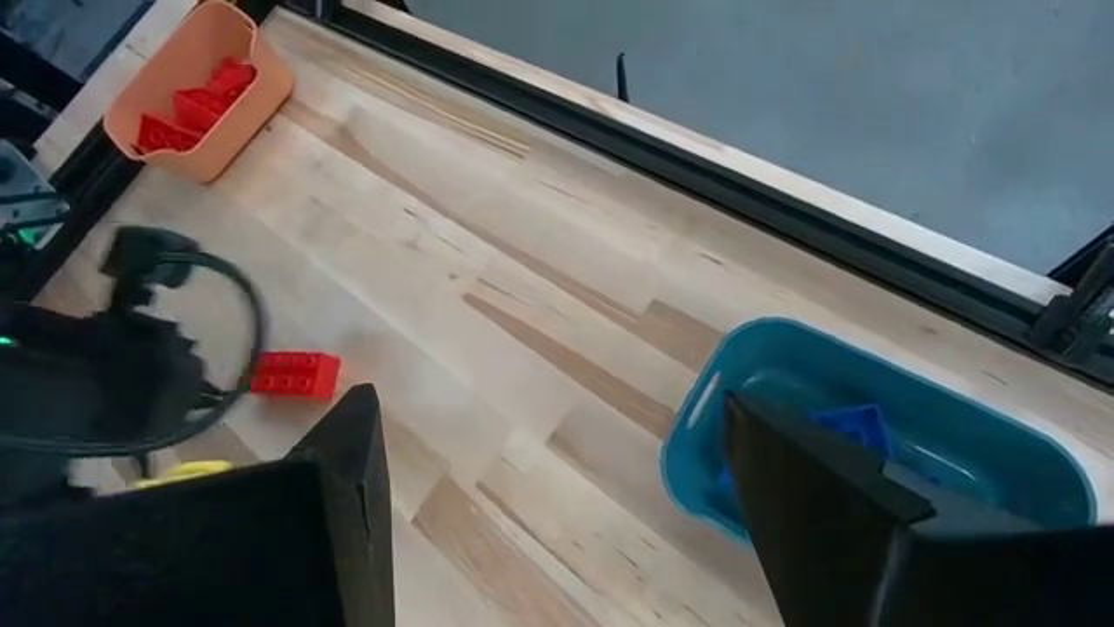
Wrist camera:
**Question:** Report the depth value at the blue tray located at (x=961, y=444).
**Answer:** 26.5 cm

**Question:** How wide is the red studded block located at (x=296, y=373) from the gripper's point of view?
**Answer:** 3.0 cm

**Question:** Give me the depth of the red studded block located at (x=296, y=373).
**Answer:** 39.8 cm

